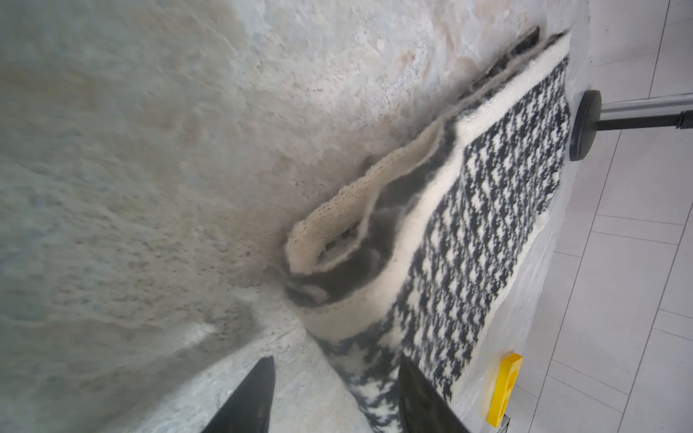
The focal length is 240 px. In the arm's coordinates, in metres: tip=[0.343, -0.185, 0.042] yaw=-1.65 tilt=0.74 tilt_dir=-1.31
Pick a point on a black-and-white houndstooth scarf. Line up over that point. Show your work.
Black-and-white houndstooth scarf: pixel (460, 218)
Where the gripper would land: (298, 323)
Gap right in the image ≈ 0.127 m
Gap up in the image ≈ 0.032 m
Image right, in the arm's axes = (cos(yaw), sin(yaw)) = (cos(-1.65), sin(-1.65)) = (-0.079, -0.997)
Image up, in the arm's axes = (-sin(yaw), cos(yaw)) = (0.997, -0.079)
Move = gap right · image right + gap up · image up = 0.127 · (-0.079, -0.997) + 0.032 · (0.997, -0.079) = (0.022, -0.129) m
Target = tip + move = (0.343, -0.185) + (0.022, -0.129) = (0.365, -0.314) m
Length of the move = √(0.022² + (-0.129)²) = 0.131 m
Lined up before the move (within 0.02 m)? 0.131 ≥ 0.02, so no
